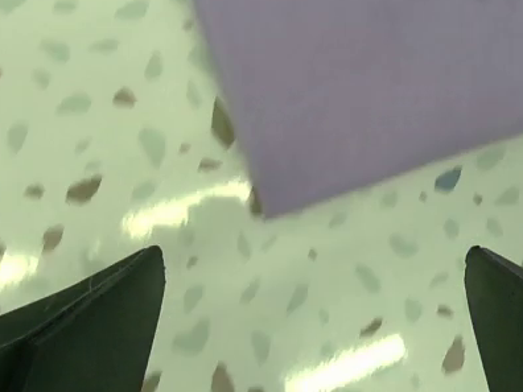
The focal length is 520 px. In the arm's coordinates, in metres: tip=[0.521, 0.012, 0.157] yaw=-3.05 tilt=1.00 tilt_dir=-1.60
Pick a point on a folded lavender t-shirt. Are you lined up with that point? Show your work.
Folded lavender t-shirt: pixel (400, 21)
Spot straight below the gripper: (271, 259)
Error right in the picture ≈ 0.074 m
Error up in the picture ≈ 0.139 m
Picture right, in the arm's axes = (cos(yaw), sin(yaw)) = (cos(-3.05), sin(-3.05)) = (-0.996, -0.091)
Picture up, in the arm's axes = (-sin(yaw), cos(yaw)) = (0.091, -0.996)
Move = error right × picture right + error up × picture up = 0.074 × (-0.996, -0.091) + 0.139 × (0.091, -0.996) = (-0.061, -0.145) m
New position = tip + move = (0.521, 0.012) + (-0.061, -0.145) = (0.460, -0.133) m
Length of the move = √((-0.061)² + (-0.145)²) = 0.157 m
Lined up (within 0.02 m)? 0.157 ≥ 0.02, so no
